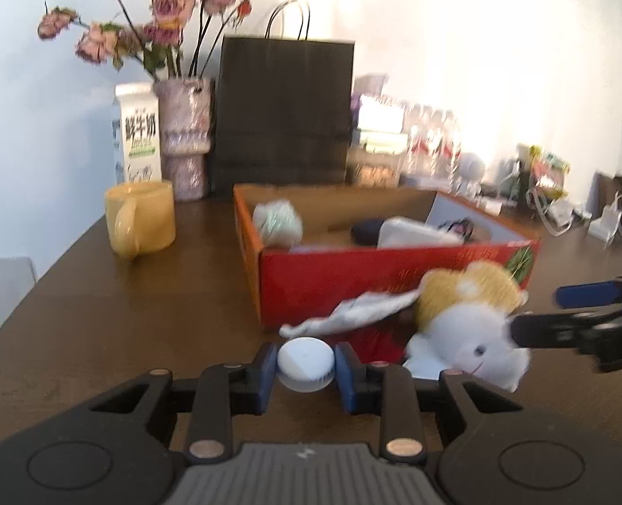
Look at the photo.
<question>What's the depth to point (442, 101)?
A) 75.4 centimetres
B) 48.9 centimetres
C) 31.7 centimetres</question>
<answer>A</answer>
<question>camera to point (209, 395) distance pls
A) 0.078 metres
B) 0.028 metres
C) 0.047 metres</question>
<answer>A</answer>
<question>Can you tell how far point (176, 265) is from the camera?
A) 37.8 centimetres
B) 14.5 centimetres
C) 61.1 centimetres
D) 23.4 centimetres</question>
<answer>A</answer>
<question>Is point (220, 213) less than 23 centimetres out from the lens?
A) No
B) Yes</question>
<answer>A</answer>
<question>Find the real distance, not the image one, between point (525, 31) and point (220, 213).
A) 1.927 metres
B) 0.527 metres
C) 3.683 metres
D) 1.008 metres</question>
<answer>D</answer>
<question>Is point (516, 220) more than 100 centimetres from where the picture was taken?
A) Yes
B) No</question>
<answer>B</answer>
